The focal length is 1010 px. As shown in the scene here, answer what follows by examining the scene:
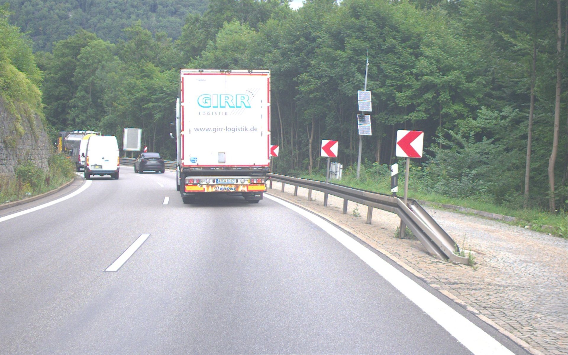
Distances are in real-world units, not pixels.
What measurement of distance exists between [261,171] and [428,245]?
35.0 feet

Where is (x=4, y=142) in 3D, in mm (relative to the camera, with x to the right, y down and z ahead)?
(-9560, -1070, 34924)

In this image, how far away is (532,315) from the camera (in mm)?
10286

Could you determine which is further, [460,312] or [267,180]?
[267,180]

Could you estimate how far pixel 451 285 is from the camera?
12.4 m

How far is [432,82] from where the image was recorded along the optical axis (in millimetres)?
66064

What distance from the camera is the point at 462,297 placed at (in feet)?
36.8

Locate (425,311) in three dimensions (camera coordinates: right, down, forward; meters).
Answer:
(1.43, 1.37, 10.09)

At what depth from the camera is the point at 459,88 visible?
66043mm

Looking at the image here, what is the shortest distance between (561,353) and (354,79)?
60.4 metres

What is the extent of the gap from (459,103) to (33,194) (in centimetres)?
3662

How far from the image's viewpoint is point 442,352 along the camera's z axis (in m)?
7.97

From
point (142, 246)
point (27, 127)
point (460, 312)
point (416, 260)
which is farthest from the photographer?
point (27, 127)

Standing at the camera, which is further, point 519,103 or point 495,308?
point 519,103

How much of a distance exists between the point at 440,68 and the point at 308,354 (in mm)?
58683

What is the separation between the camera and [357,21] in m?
70.0

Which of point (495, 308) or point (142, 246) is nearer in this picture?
point (495, 308)

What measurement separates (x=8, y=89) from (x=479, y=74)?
37.1 meters

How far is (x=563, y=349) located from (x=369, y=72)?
61071mm

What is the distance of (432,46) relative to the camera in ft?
221

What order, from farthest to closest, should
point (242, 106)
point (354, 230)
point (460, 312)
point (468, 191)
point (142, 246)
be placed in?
point (468, 191)
point (242, 106)
point (354, 230)
point (142, 246)
point (460, 312)

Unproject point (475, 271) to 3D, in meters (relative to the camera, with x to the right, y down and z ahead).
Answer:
(2.69, 1.35, 14.15)

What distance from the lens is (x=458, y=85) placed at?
6620cm
